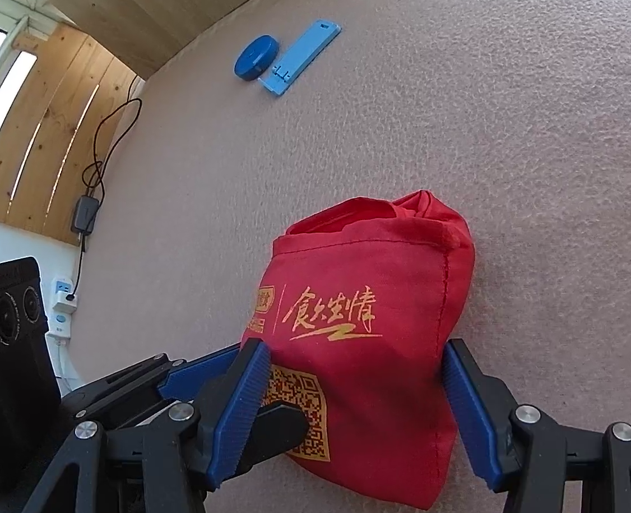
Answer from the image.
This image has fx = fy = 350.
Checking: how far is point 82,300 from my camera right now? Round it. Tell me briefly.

Point 82,300 sits about 0.51 m away.

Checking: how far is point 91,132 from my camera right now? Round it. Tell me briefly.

Point 91,132 sits about 0.60 m away.

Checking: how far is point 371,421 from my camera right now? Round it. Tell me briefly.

Point 371,421 sits about 0.11 m away.

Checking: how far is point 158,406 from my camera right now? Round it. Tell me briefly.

Point 158,406 sits about 0.16 m away.

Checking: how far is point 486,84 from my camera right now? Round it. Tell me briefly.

Point 486,84 sits about 0.15 m away.

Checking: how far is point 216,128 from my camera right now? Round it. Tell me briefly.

Point 216,128 sits about 0.31 m away.

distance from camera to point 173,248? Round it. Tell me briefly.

Depth: 0.30 m.

